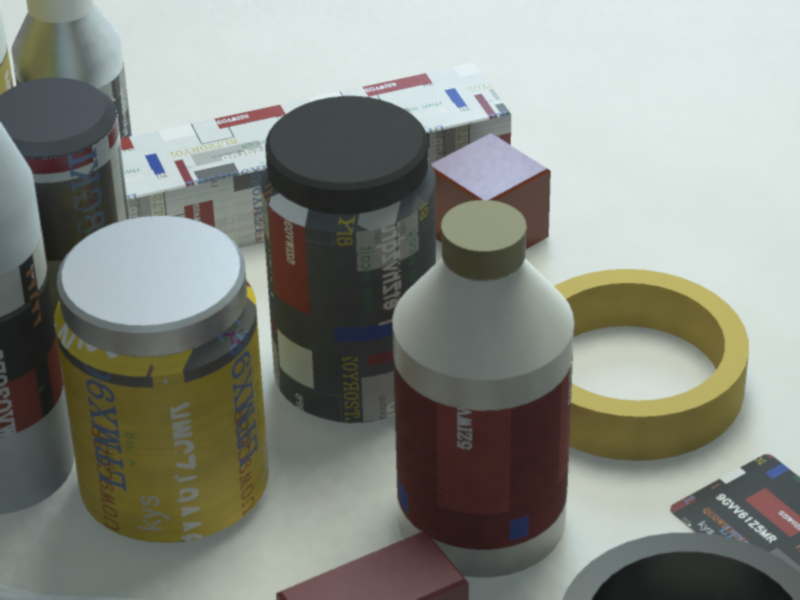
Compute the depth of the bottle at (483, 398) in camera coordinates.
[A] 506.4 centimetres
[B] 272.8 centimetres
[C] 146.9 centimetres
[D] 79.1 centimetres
[D]
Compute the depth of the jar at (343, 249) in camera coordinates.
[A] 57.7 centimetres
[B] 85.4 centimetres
[B]
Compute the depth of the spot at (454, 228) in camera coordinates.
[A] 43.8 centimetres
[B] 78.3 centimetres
[B]
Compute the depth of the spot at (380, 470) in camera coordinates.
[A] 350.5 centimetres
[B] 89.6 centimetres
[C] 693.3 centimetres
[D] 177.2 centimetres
[B]
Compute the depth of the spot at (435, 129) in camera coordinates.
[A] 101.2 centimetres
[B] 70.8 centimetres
[A]
